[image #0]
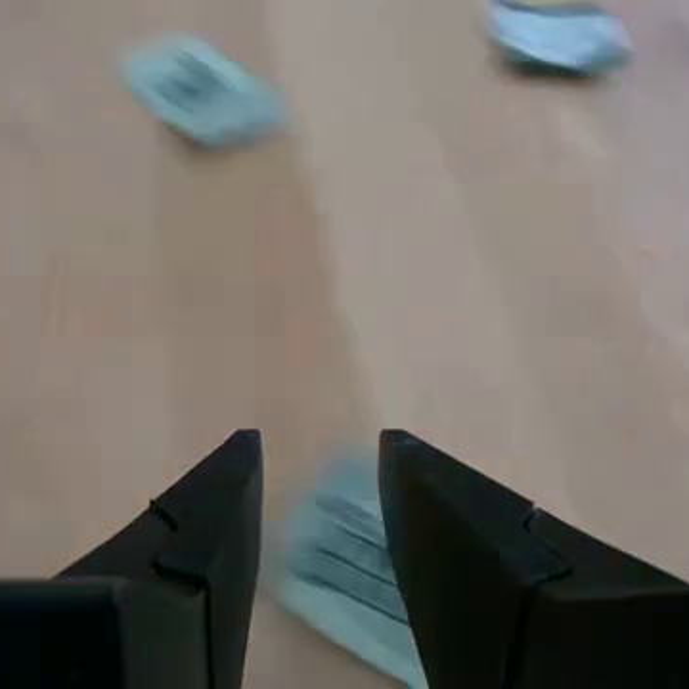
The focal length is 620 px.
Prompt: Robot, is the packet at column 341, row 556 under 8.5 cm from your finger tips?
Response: yes

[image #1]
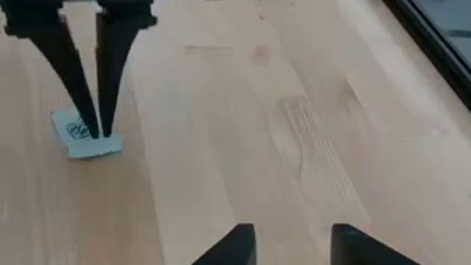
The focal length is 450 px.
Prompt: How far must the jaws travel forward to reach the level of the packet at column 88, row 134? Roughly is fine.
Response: 18 cm in the pointing direction.

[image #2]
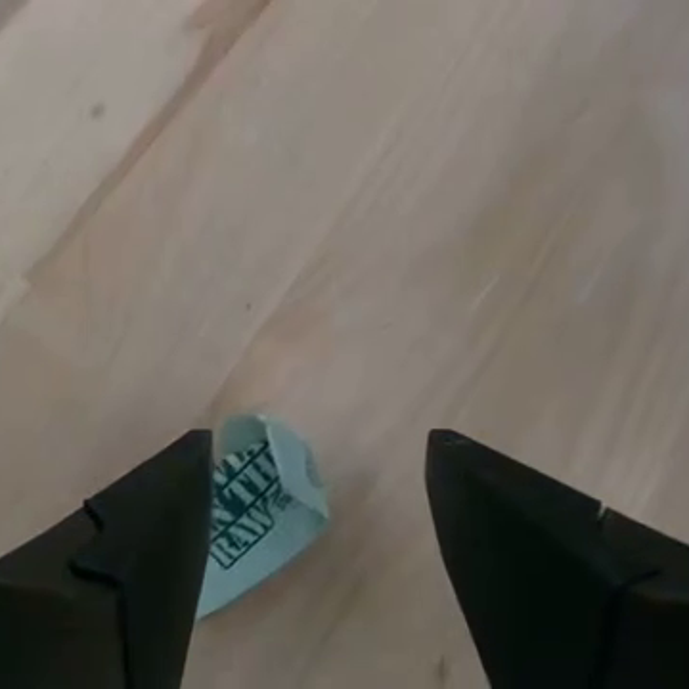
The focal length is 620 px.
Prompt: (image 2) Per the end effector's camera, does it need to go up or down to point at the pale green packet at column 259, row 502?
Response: Down, in the camera frame.

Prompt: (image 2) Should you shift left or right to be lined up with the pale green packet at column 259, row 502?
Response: Left, I think.

